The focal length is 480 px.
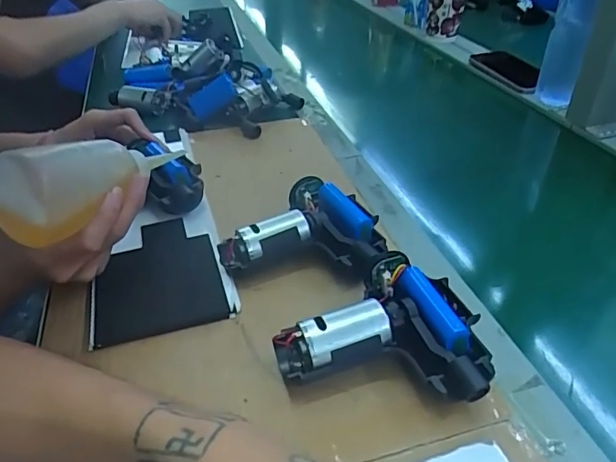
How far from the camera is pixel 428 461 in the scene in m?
0.282

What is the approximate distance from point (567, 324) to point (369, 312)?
3.976 ft

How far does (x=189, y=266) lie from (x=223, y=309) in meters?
0.070

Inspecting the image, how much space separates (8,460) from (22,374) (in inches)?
1.72

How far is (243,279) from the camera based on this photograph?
15.75 inches

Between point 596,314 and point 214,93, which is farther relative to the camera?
point 596,314

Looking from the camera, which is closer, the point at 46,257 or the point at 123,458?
the point at 123,458

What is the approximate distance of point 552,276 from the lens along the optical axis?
117.5 cm

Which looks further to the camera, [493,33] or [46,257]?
[493,33]

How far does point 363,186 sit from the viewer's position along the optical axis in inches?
20.93

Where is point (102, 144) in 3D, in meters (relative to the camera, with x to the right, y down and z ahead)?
(-0.155, -0.065, 0.364)

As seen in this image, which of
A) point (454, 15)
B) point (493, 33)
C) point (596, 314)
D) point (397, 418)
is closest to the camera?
point (397, 418)

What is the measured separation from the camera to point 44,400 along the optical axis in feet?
0.822

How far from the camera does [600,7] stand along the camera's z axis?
1.982 feet

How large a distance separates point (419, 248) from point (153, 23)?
0.694 m

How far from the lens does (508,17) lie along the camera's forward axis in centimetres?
111.5

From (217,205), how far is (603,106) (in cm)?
51.2

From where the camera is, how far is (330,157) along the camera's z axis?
23.79 inches

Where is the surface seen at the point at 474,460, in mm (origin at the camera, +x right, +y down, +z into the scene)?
(98, 134, 283)

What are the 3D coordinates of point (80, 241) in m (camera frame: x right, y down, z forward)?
(-0.157, 0.007, 0.334)

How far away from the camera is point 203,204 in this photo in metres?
0.493

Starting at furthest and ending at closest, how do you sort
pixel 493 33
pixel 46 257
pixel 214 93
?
pixel 493 33
pixel 214 93
pixel 46 257

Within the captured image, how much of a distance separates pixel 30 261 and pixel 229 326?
0.154m
